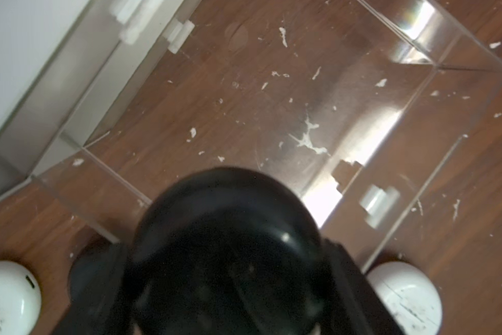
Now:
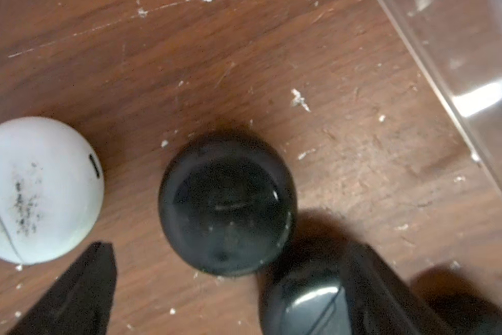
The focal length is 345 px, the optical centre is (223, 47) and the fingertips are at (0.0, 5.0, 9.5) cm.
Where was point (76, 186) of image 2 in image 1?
[19, 298]
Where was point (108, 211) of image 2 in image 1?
[45, 304]
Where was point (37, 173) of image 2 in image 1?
out of view
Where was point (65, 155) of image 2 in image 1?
[10, 281]
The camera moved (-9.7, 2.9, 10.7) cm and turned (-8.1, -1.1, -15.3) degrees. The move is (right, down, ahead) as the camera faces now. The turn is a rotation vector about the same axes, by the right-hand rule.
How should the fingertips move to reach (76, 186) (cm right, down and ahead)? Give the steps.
Same point in image 1: (19, 298)
Lens distortion: small
Without the rotation = (19, 298) rotated by (8.1, 1.1, 15.3) degrees = (-5, 174)
Parallax in x = -5 - 76 = -81 px
Pixels from centre = -5 - 223 = -228 px
Depth = (focal length * move right - pixels from centre * move ahead) / parallax = (345 * (-9.7) - (-228) * 10.7) / (-81) = (-3346.5 - (-2439.6)) / (-81) = -906.9 / (-81) = 11.2 cm
Right of the camera: about -4.8 cm
Down from the camera: about 4.2 cm
Offset = (right, down, depth) - fingertips = (-4.8, 4.2, 11.2) - (0.0, 5.0, 9.5) = (-4.8, -0.8, 1.7) cm
Between the fingers? no
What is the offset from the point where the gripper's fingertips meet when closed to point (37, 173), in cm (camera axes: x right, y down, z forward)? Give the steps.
Same point in image 1: out of view, so can't triangulate
Depth: about 11.3 cm
Right of the camera: about -6.1 cm
Down from the camera: about 3.8 cm
Offset = (right, down, depth) - fingertips = (-6.1, 3.8, 11.3) - (0.0, 5.0, 9.5) = (-6.1, -1.2, 1.8) cm
Between the fingers? no
